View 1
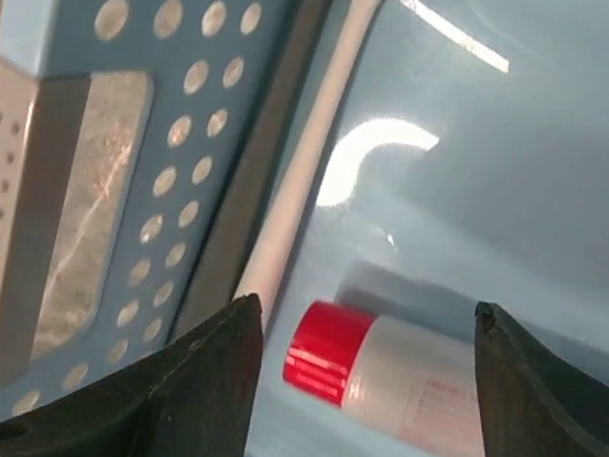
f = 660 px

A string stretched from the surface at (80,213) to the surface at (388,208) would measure 0.116 m.
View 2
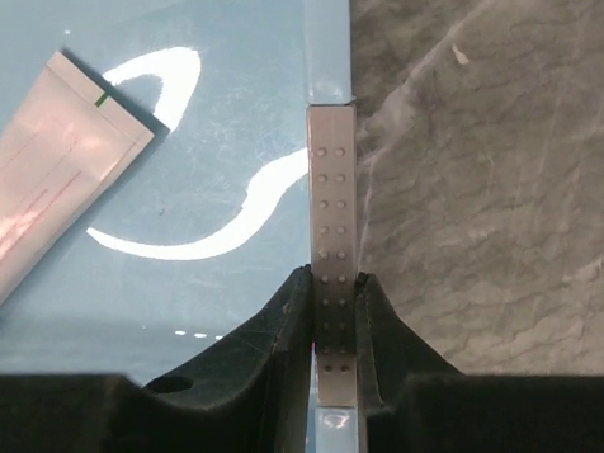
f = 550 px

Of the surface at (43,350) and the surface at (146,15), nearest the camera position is the surface at (146,15).
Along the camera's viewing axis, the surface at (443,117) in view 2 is 0.211 m out.
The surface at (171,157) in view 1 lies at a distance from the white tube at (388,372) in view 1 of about 0.079 m.
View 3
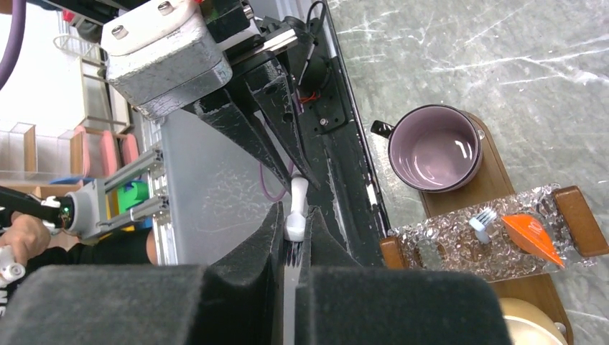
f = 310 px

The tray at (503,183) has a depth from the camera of 0.353 m.
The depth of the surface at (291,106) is 0.201 m.
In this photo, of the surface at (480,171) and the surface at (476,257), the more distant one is the surface at (480,171).
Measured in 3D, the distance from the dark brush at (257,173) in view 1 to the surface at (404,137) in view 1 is 0.046 m.
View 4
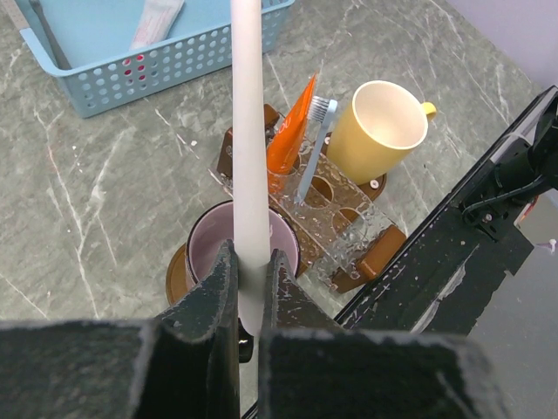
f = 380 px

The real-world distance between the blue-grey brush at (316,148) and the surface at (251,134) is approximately 0.179 m.
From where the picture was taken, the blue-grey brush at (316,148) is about 0.293 m away.
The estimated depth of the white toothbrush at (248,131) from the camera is 0.120 m.
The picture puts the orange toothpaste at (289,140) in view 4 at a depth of 0.313 m.
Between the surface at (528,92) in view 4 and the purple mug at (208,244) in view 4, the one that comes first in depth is the purple mug at (208,244) in view 4.
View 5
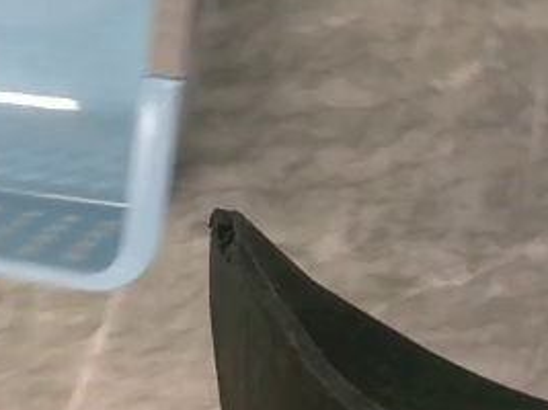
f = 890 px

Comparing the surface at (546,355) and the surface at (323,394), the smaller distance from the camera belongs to the surface at (323,394).
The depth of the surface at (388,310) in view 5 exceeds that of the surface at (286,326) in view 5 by 0.251 m.
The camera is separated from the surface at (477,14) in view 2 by 0.199 m.
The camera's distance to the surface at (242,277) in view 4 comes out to 0.108 m.
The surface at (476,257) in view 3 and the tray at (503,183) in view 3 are 0.099 m apart.
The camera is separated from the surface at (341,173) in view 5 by 0.339 m.
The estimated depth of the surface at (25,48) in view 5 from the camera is 0.335 m.
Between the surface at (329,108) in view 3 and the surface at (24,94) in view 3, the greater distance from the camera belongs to the surface at (24,94) in view 3.
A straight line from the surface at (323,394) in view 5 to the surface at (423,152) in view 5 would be 0.268 m long.
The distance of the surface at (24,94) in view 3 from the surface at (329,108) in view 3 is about 2.508 m.
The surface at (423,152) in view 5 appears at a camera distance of 0.337 m.
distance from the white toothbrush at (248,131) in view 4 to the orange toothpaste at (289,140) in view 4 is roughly 0.196 m
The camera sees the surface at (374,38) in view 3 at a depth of 0.481 m.
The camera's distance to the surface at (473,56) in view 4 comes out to 0.667 m.
